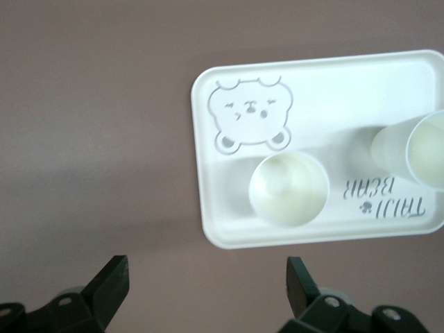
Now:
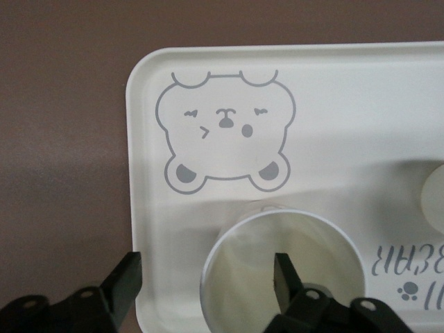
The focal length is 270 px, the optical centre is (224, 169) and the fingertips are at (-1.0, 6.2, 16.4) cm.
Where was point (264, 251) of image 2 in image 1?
[277, 185]
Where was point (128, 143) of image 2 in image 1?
[193, 125]
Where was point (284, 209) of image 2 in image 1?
[288, 154]
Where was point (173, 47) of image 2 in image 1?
[218, 66]
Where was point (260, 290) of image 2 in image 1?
[277, 206]
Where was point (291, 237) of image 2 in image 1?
[292, 176]
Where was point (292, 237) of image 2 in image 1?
[293, 176]
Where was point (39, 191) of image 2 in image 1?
[138, 158]
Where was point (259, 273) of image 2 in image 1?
[275, 199]
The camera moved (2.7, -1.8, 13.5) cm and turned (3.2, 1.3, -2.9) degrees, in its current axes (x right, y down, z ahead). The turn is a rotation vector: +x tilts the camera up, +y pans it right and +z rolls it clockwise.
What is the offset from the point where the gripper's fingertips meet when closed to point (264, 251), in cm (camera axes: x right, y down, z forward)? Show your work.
In image 1: (277, 185)
Lens distortion: small
Without the rotation = (277, 185) rotated by (-3.2, -1.3, 2.9) degrees = (270, 203)
Parallax in y = 203 - 251 = -48 px
Pixels from centre = 203 - 169 = 34 px
Depth = (focal length · move down - pixels from centre · move ahead) / parallax = (270 · (-1.8) - 34 · 13.5) / (-48) = (-486 - 459) / (-48) = -945 / (-48) = 19.7 cm
Right of the camera = (x - centre x) · depth / focal length = (264 - 224) · 19.7 / 270 = 2.9 cm
Down from the camera = (y - centre y) · depth / focal length = (251 - 169) · 19.7 / 270 = 6.0 cm
Offset = (right, down, depth) - fingertips = (2.9, 6.0, 19.7) - (-1.0, 6.2, 16.4) = (3.9, -0.2, 3.3) cm
Between the fingers? no
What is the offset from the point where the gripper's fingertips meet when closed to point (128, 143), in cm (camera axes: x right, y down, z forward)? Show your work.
In image 1: (193, 125)
Lens distortion: small
Without the rotation = (193, 125) rotated by (-3.2, -1.3, 2.9) degrees = (189, 139)
Parallax in x = 189 - 128 = 61 px
Pixels from centre = 189 - 224 = -35 px
Depth = (focal length · move right - pixels from centre · move ahead) / parallax = (270 · 2.7 - (-35) · 13.5) / 61 = (729 - (-472.5)) / 61 = 1201.5 / 61 = 19.7 cm
Right of the camera = (x - centre x) · depth / focal length = (128 - 224) · 19.7 / 270 = -7.0 cm
Down from the camera = (y - centre y) · depth / focal length = (143 - 169) · 19.7 / 270 = -1.9 cm
Offset = (right, down, depth) - fingertips = (-7.0, -1.9, 19.7) - (-1.0, 6.2, 16.4) = (-6.0, -8.1, 3.3) cm
Between the fingers? no
